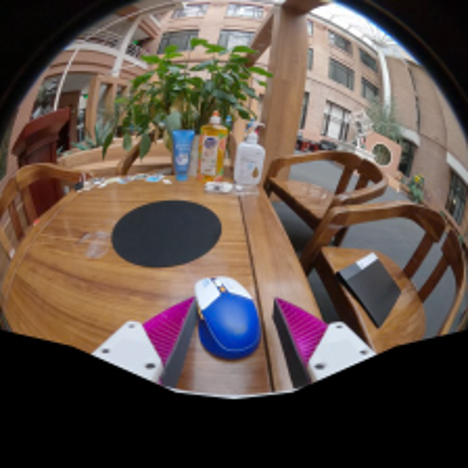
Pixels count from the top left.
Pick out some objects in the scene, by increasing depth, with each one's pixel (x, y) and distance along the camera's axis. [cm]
1. blue computer mouse: [228, 329]; 15.3 cm
2. black round mat: [174, 232]; 31.7 cm
3. yellow liquid bottle: [214, 136]; 46.0 cm
4. blue tube: [182, 138]; 46.7 cm
5. black notebook: [366, 278]; 47.6 cm
6. white pump bottle: [249, 155]; 49.9 cm
7. wooden chair: [310, 203]; 92.3 cm

